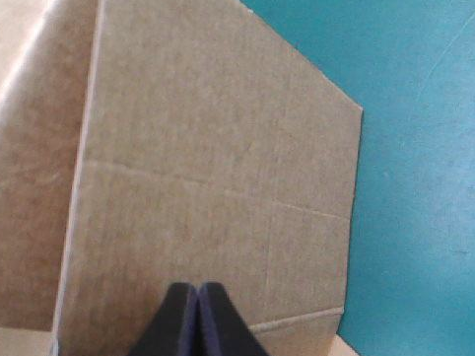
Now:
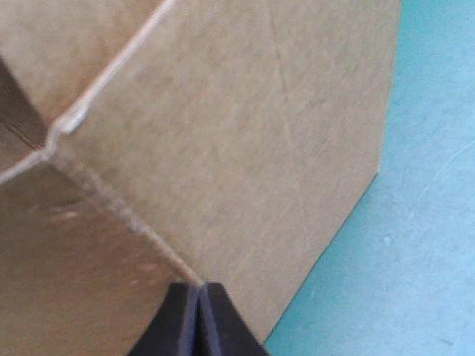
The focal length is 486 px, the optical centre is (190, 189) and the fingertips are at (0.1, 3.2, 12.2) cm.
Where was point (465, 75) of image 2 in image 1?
out of view
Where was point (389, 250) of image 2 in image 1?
[391, 183]
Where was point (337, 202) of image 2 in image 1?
[333, 169]
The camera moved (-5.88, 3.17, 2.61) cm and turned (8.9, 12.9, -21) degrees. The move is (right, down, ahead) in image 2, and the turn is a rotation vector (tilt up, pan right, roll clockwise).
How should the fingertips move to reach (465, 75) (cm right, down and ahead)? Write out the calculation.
Same point in image 1: out of view, so can't triangulate
Depth ≈ 24.7 cm
Right of the camera ≈ 13.8 cm
Down from the camera ≈ -5.8 cm
Offset = (right, down, depth) - fingertips = (13.8, -5.8, 24.7) - (0.1, 3.2, 12.2) = (13.7, -9.0, 12.5) cm
Between the fingers? no
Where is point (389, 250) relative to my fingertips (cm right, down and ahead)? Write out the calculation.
Same point in image 1: (391, 183)
Lens distortion: small
Without the rotation = (391, 183) rotated by (-8.9, -12.9, 21) degrees = (253, 306)
Parallax in x = 253 - 389 = -136 px
Pixels from centre = 253 - 190 = 63 px
Depth = (focal length · move right - pixels from centre · move ahead) / parallax = (486 · (-5.88) - 63 · 2.61) / (-136) = (-2857.68 - 164.43) / (-136) = -3022.11 / (-136) = 22.2 cm
Right of the camera = (x - centre x) · depth / focal length = (389 - 190) · 22.2 / 486 = 9.1 cm
Down from the camera = (y - centre y) · depth / focal length = (250 - 189) · 22.2 / 486 = 2.8 cm
Offset = (right, down, depth) - fingertips = (9.1, 2.8, 22.2) - (0.1, 3.2, 12.2) = (9.0, -0.4, 10.0) cm
Between the fingers? no
